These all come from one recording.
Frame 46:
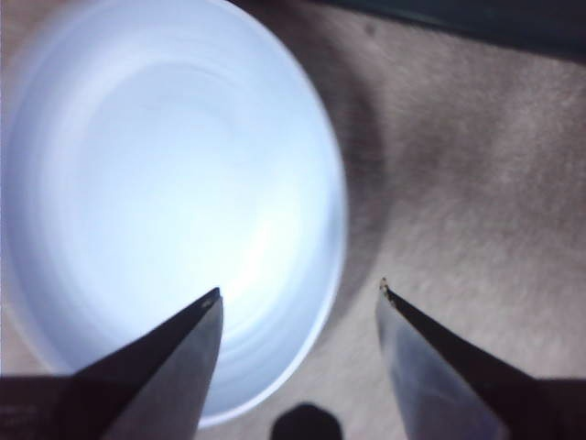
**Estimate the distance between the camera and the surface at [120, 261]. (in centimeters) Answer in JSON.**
{"value_cm": 23}

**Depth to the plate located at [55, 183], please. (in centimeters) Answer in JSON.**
{"value_cm": 23}

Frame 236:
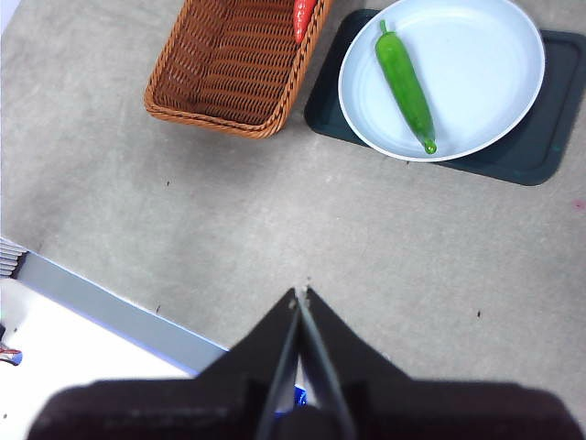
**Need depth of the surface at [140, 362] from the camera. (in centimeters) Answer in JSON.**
{"value_cm": 48}

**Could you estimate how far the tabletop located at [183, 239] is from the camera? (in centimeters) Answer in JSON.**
{"value_cm": 51}

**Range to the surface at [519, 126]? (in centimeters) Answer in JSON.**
{"value_cm": 41}

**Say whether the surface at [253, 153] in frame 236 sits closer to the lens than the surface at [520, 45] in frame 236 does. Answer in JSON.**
{"value": false}

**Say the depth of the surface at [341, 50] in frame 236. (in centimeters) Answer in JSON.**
{"value_cm": 50}

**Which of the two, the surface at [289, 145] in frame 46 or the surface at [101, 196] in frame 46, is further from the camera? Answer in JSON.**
{"value": "surface at [101, 196] in frame 46"}

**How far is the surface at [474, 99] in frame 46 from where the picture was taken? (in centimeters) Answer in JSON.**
{"value_cm": 16}

